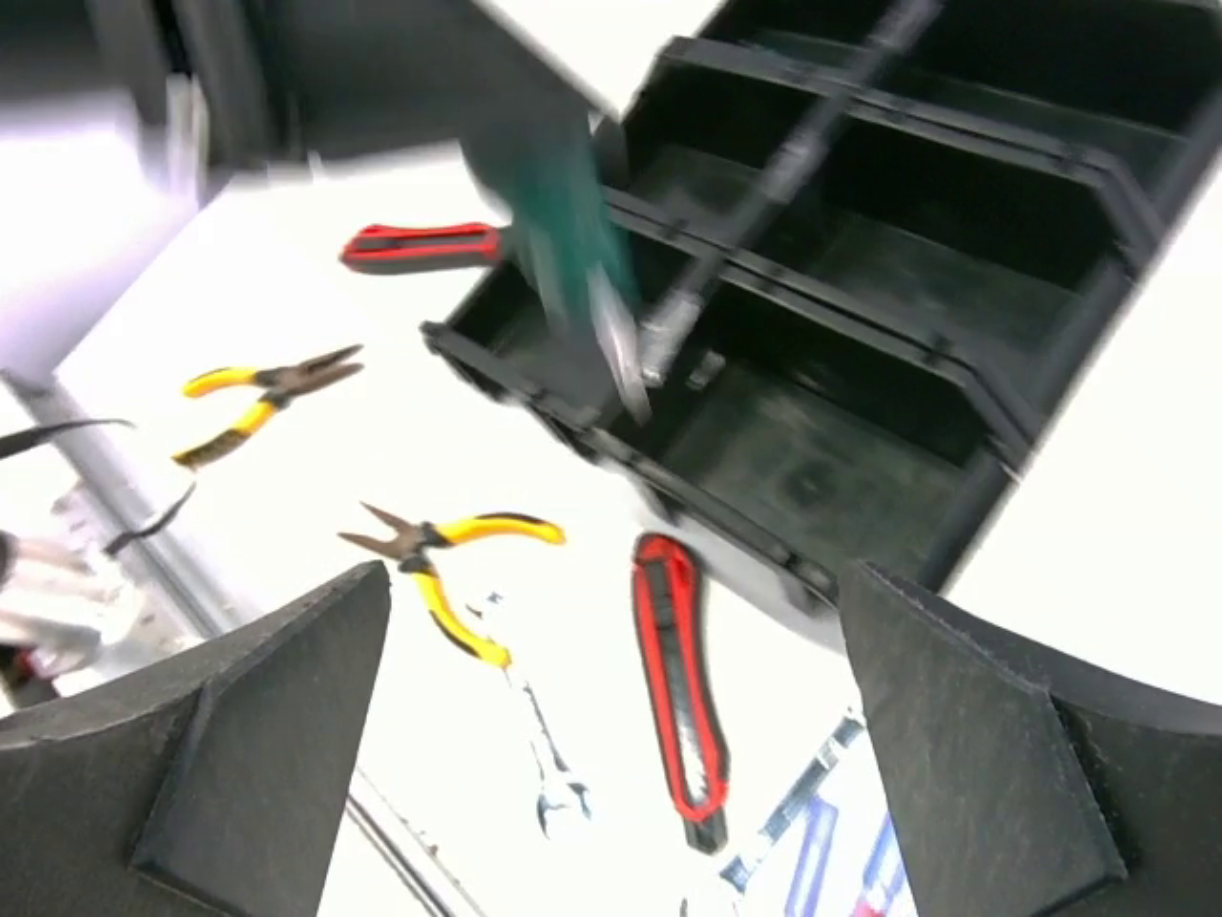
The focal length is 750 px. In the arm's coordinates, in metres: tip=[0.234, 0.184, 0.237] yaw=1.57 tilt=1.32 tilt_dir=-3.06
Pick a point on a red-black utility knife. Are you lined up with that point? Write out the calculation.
Red-black utility knife: pixel (669, 577)
Where the gripper would land if it went straight down: (769, 732)
Gap right in the picture ≈ -0.042 m
Gap up in the picture ≈ 0.077 m
Picture right, in the arm's axes = (cos(yaw), sin(yaw)) = (cos(1.57), sin(1.57)) = (0.001, 1.000)
Picture up, in the arm's axes = (-sin(yaw), cos(yaw)) = (-1.000, 0.001)
Move = gap right · picture right + gap up · picture up = -0.042 · (0.001, 1.000) + 0.077 · (-1.000, 0.001) = (-0.077, -0.042) m
New position = tip + move = (0.234, 0.184) + (-0.077, -0.042) = (0.157, 0.142) m
Length of the move = √((-0.077)² + (-0.042)²) = 0.088 m
Lined up (within 0.02 m)? 0.088 ≥ 0.02, so no
